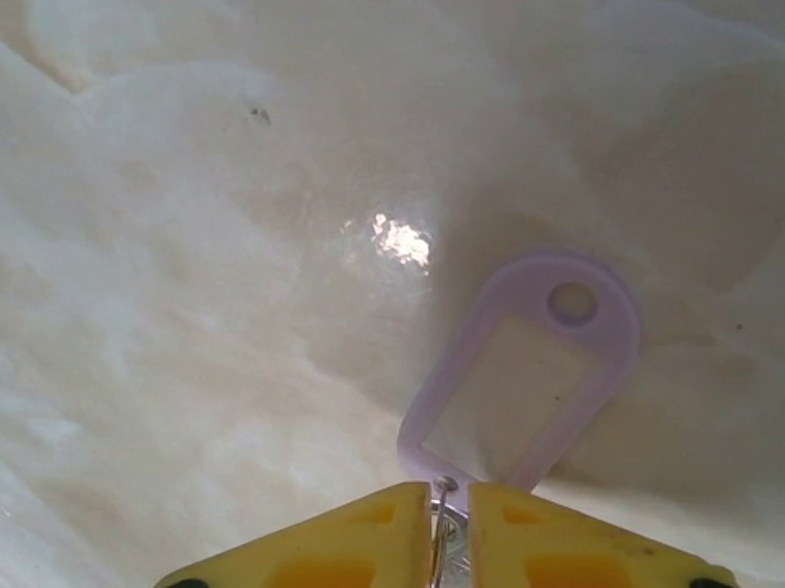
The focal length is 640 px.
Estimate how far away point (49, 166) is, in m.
0.101
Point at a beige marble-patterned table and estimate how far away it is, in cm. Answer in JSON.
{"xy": [170, 202], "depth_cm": 9.6}
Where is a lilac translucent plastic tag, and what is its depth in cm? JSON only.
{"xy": [530, 383], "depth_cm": 9.1}
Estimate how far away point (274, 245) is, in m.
0.094
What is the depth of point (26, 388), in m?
0.130
